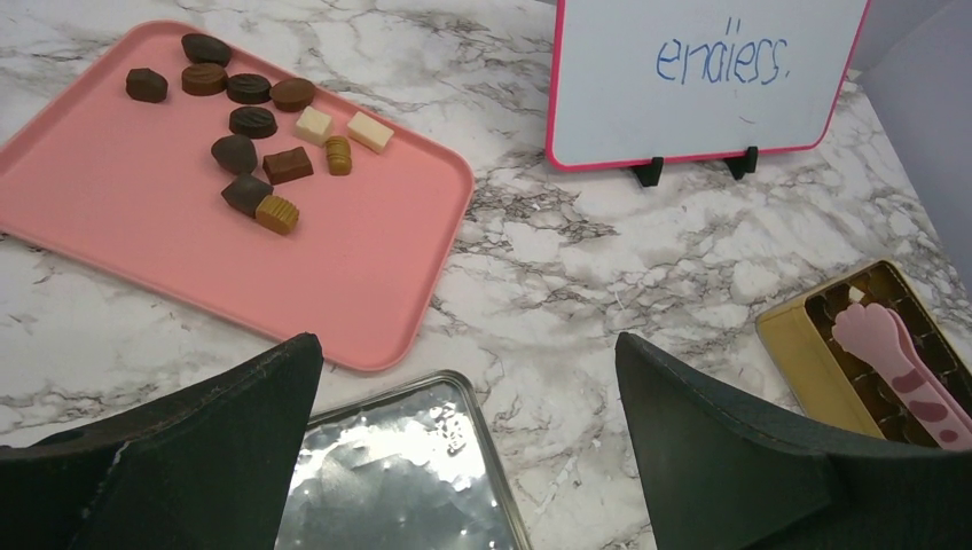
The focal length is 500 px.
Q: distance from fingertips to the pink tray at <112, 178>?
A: The pink tray at <112, 178> is 35.2 cm away.
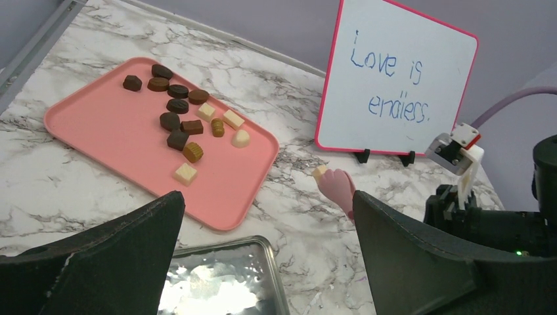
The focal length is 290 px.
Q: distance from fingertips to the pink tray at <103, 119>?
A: The pink tray at <103, 119> is 38.1 cm away.
